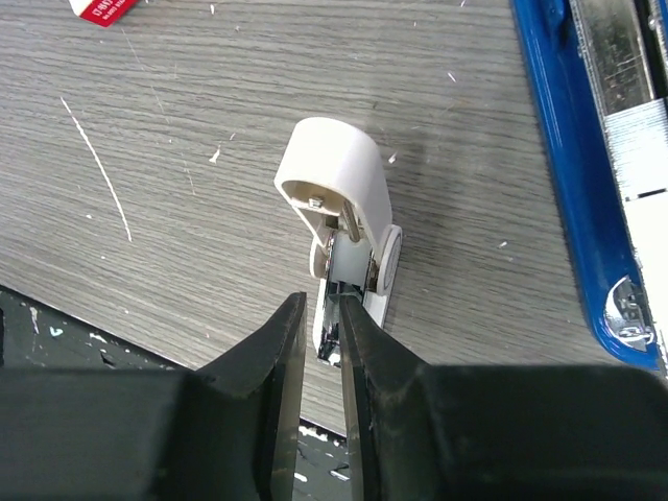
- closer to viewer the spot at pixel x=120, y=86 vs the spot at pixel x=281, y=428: spot at pixel x=281, y=428
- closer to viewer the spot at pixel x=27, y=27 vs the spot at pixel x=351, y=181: spot at pixel x=351, y=181
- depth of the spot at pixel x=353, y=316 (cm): 12
